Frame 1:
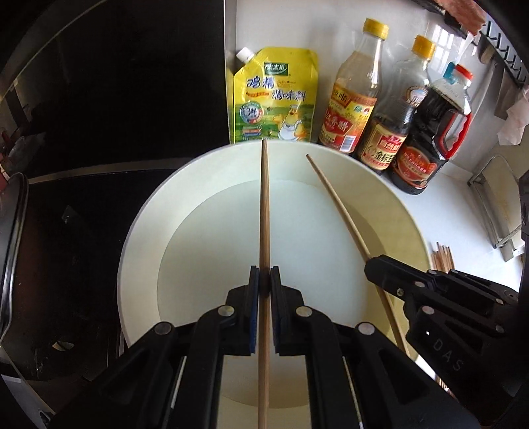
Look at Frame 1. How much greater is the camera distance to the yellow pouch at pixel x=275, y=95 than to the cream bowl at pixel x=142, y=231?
About 99 mm
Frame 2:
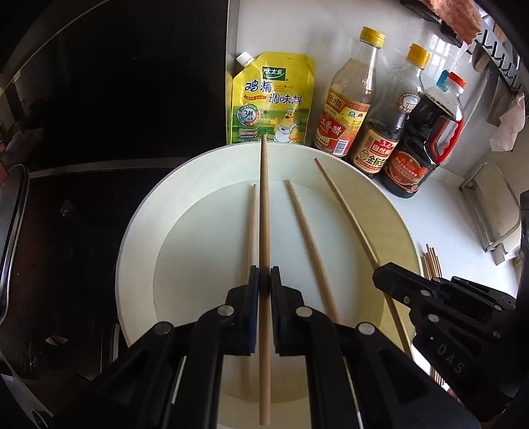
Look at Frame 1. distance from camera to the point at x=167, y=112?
About 220 mm
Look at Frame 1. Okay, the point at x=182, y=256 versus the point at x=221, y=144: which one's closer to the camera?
The point at x=182, y=256
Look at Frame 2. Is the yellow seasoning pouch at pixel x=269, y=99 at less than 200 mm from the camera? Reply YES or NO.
NO
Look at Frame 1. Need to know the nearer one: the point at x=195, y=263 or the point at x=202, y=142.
The point at x=195, y=263
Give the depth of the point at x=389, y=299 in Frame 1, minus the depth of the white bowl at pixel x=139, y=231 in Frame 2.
-45 mm
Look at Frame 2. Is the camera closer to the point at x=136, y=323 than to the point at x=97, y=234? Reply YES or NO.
YES
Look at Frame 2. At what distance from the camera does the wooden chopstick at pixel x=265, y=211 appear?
About 151 mm
